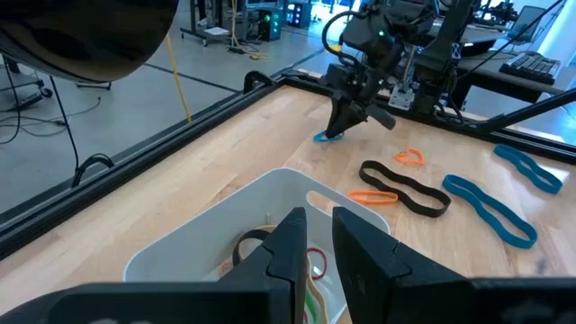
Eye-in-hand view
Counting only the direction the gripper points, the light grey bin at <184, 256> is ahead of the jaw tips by 11 cm.
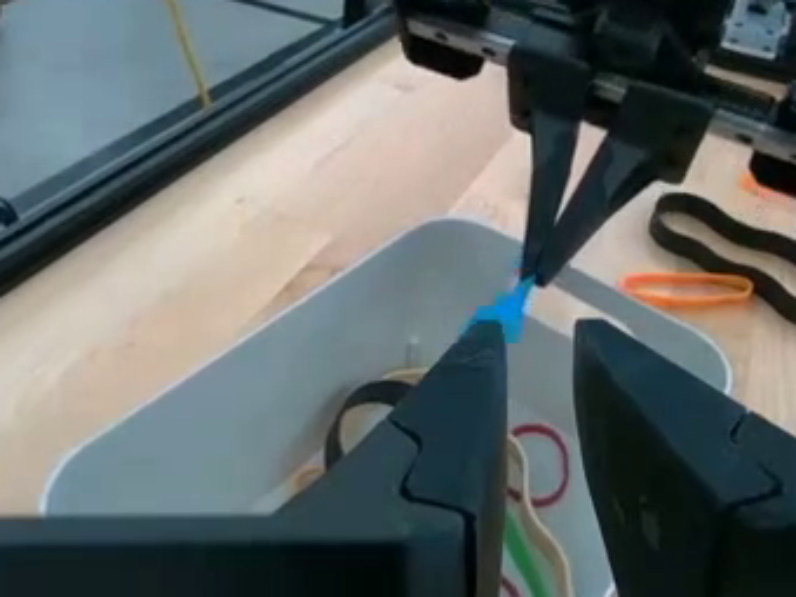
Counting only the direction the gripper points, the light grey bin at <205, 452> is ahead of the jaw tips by 11 cm.
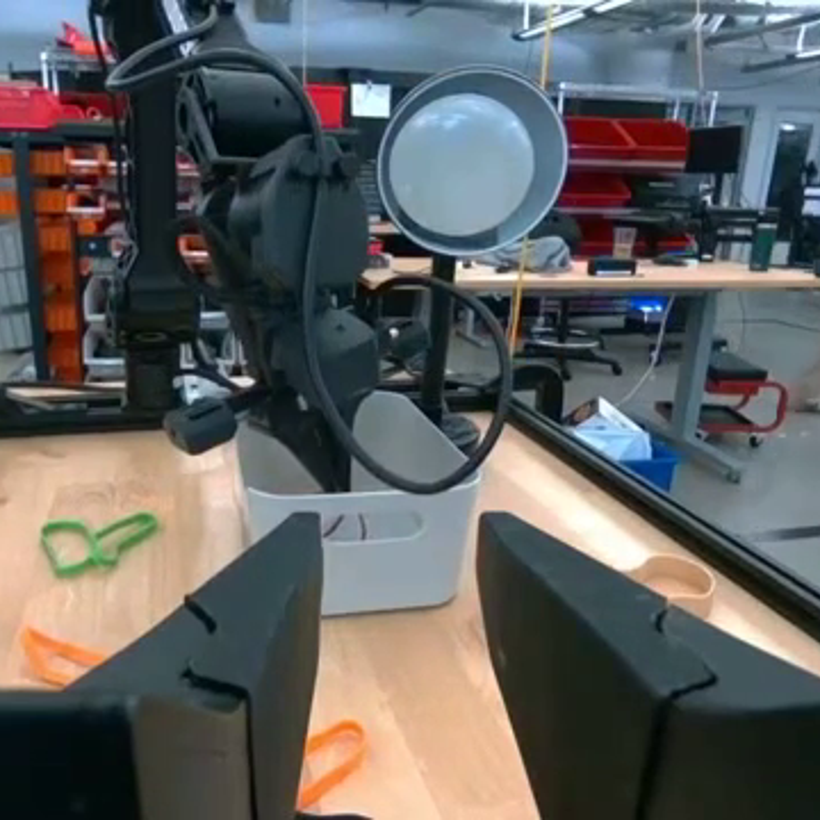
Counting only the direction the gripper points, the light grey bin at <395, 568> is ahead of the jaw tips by 27 cm.
